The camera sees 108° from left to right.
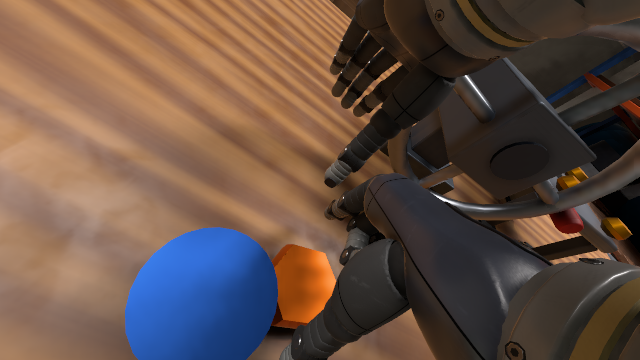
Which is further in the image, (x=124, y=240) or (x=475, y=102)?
(x=475, y=102)

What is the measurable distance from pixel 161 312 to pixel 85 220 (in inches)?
3.94

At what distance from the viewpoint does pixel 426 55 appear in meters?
0.115

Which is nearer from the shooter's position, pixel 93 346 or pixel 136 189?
pixel 93 346

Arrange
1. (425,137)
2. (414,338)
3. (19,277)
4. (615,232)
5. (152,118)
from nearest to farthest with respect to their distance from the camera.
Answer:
(19,277) → (152,118) → (414,338) → (425,137) → (615,232)

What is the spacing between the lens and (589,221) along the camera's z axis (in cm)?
42.2

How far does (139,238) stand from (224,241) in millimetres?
75

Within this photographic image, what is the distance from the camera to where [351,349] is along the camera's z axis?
0.687 feet

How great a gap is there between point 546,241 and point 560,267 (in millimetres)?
826

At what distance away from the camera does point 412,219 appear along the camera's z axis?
0.094 meters

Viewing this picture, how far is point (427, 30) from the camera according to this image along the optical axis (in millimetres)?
103

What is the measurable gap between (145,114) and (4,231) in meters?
0.124

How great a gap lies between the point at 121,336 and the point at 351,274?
14.9 cm

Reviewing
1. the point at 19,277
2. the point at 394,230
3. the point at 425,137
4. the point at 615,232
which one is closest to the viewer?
the point at 394,230

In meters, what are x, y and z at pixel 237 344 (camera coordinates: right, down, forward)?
(-0.044, 0.087, 0.123)

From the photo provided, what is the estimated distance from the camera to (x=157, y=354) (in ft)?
0.348

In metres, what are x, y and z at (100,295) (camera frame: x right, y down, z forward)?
(-0.136, 0.071, 0.144)

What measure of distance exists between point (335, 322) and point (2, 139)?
0.244 metres

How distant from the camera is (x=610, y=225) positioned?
1.423ft

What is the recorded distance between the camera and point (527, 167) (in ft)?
0.861

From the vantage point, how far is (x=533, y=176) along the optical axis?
0.274m

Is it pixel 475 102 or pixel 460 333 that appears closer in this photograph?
pixel 460 333

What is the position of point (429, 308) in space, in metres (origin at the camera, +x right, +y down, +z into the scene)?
(0.033, 0.039, 0.070)
